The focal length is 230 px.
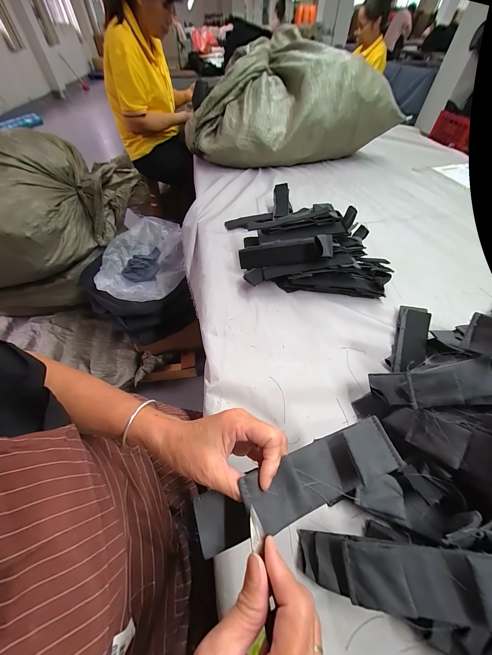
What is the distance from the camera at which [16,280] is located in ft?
2.89

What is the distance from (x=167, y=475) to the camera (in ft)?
1.08

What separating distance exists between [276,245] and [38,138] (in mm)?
1042

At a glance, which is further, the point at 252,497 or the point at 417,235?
the point at 417,235

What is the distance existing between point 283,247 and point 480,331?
0.34 m

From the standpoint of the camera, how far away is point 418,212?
2.338 feet

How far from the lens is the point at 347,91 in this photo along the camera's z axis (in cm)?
77.8

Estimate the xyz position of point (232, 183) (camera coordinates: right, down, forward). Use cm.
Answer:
(-4.8, -52.3, 83.8)

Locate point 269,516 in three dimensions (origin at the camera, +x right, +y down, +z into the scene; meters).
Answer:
(0.019, 0.153, 0.187)

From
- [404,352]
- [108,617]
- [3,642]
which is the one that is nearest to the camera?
[3,642]

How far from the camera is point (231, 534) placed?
0.20m

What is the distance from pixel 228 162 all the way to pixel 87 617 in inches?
45.23

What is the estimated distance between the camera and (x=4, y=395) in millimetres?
190

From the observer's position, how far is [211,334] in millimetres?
439

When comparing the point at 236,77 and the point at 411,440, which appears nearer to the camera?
the point at 411,440

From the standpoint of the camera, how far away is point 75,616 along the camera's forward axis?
0.503 ft

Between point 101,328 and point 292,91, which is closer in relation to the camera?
point 292,91

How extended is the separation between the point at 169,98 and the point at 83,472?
1.50 metres

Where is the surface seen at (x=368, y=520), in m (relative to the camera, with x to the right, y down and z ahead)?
(0.145, 0.228, 0.273)

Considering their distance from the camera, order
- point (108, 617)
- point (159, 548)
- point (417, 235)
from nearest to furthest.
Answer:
point (108, 617), point (159, 548), point (417, 235)

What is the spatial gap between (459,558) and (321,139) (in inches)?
44.42

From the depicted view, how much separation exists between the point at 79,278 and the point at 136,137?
2.407ft

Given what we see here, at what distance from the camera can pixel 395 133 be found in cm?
103.9
